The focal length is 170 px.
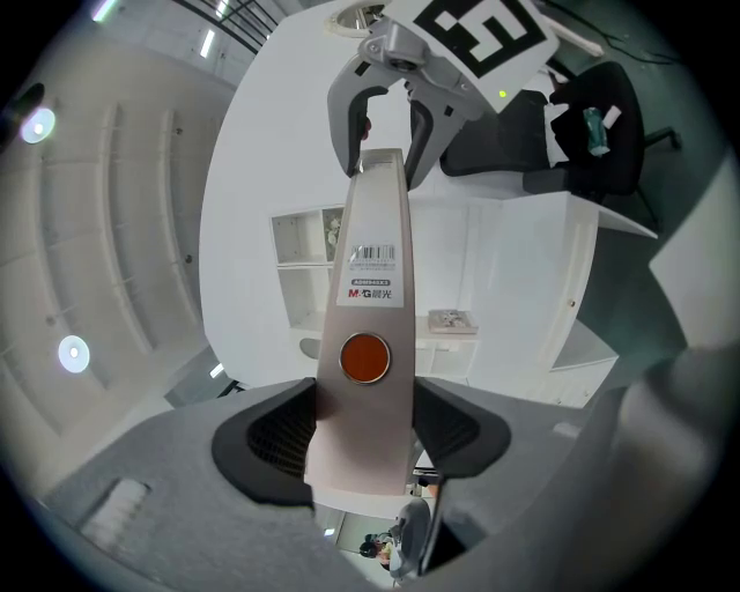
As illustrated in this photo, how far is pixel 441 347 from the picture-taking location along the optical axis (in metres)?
1.251

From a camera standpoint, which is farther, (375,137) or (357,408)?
(375,137)

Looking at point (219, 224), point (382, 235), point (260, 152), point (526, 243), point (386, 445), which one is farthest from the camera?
point (219, 224)

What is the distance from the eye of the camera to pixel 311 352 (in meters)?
1.163

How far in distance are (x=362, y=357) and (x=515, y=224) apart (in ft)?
2.758

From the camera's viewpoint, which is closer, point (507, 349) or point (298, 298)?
point (507, 349)

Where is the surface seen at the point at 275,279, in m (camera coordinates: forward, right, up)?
(1.261, -0.725, 0.116)

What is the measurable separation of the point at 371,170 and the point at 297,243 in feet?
3.520

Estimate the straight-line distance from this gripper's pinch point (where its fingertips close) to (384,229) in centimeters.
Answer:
11.3

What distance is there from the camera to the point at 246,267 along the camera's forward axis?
4.211 ft

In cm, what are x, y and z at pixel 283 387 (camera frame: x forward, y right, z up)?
(9.0, -5.0, -5.5)

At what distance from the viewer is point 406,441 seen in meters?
0.094

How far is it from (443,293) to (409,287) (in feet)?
3.478

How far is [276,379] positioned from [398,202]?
2404mm

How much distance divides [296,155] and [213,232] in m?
1.075

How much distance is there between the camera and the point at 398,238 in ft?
0.452

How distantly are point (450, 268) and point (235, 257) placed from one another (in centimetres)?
167.7

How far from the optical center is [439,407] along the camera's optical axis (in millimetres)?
75

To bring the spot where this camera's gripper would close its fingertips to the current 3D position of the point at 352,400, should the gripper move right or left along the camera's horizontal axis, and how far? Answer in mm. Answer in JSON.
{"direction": "left", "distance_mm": 19}

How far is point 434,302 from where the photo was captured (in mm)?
1120

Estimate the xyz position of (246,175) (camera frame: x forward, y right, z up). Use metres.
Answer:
(0.975, -0.893, 0.871)

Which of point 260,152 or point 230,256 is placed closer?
point 260,152

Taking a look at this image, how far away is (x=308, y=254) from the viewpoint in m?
1.153

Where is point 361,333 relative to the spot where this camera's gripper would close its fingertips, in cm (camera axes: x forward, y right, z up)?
(0.6, -1.3, 2.7)

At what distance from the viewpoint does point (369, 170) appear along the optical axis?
0.172 meters

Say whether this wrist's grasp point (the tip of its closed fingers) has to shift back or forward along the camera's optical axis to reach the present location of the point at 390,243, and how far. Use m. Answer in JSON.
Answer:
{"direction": "forward", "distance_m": 0.027}

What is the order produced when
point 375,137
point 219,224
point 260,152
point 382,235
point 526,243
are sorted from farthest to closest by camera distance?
point 219,224, point 260,152, point 375,137, point 526,243, point 382,235
